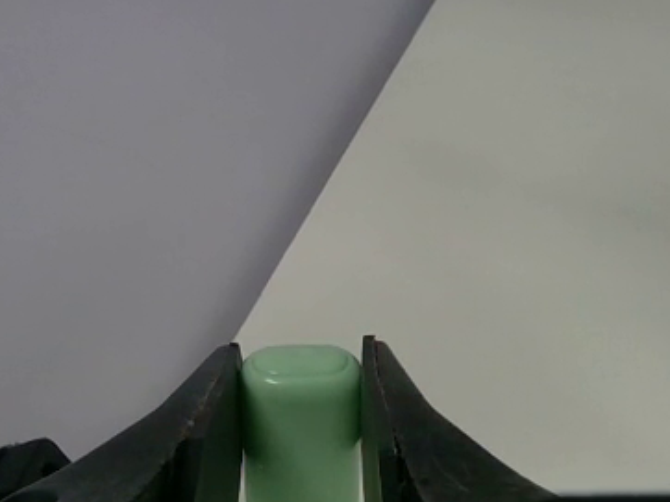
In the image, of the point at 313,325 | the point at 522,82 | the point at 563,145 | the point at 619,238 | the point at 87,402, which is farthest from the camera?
the point at 87,402

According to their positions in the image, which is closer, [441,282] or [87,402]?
[441,282]

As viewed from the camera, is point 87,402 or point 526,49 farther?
point 87,402

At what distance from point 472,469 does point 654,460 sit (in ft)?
1.002

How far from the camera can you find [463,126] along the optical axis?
0.531m

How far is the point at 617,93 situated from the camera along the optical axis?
450 millimetres

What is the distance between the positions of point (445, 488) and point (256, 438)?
2.56 inches

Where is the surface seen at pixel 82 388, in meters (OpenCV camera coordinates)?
(-0.205, 0.111, 0.588)

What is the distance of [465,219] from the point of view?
493 mm

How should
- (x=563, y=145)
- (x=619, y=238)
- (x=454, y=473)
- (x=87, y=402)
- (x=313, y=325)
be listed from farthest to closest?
(x=87, y=402)
(x=313, y=325)
(x=563, y=145)
(x=619, y=238)
(x=454, y=473)

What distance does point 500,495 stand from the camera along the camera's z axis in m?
0.075

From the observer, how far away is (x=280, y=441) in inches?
5.37

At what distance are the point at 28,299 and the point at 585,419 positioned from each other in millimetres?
397

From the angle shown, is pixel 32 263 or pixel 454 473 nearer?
pixel 454 473

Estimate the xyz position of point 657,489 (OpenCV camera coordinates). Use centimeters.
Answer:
(15.2, 11.2, 34.0)

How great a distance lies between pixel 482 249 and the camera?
473 millimetres

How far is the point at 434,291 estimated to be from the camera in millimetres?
486

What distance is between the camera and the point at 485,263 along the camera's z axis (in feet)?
1.530

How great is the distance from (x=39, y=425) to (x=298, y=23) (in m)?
0.380

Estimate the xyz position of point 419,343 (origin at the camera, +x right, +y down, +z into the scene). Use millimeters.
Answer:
(55, 60, 477)

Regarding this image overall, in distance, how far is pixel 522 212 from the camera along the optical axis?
0.463 metres

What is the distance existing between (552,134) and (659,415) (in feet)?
0.645

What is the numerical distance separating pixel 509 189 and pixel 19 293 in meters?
0.358
